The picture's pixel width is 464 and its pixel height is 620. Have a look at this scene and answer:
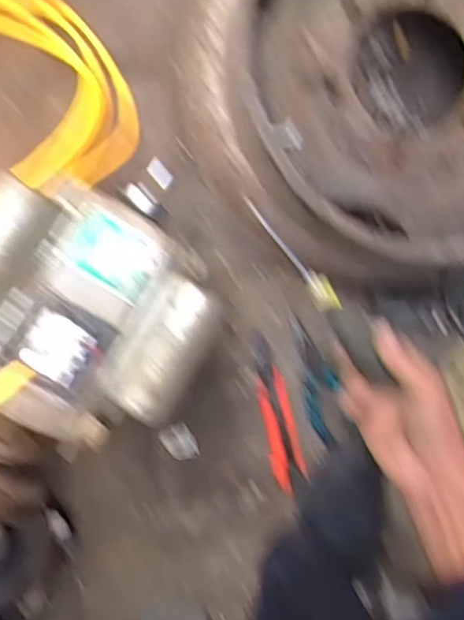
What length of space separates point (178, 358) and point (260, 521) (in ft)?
1.022

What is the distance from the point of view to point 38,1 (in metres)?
0.552

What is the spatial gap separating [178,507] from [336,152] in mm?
434

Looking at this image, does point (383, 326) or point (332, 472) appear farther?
point (332, 472)

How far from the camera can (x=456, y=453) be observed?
0.435 meters

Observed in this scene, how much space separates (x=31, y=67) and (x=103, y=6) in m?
0.105

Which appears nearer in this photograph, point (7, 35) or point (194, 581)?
point (7, 35)

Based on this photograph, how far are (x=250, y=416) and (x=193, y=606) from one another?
0.218 meters

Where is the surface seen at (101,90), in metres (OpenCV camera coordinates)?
(-0.141, -0.238, 0.568)

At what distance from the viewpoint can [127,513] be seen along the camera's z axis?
629 mm

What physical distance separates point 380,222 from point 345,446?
0.272m

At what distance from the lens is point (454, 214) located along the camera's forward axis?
0.543 m

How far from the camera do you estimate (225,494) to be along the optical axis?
2.159 ft

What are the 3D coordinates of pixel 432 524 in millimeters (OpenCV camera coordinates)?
(157, 166, 446)

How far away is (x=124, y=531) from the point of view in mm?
632

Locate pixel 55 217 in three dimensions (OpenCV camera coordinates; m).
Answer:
(-0.138, -0.073, 0.420)

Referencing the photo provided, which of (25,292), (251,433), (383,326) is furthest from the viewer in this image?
(251,433)

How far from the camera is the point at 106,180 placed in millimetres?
562

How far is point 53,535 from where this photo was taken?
1.946 ft

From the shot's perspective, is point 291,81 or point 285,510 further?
point 285,510

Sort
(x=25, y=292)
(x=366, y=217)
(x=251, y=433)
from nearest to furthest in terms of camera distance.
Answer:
(x=25, y=292) < (x=366, y=217) < (x=251, y=433)

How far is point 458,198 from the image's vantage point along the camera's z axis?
542 millimetres

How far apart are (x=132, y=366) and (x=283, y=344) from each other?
0.255 metres
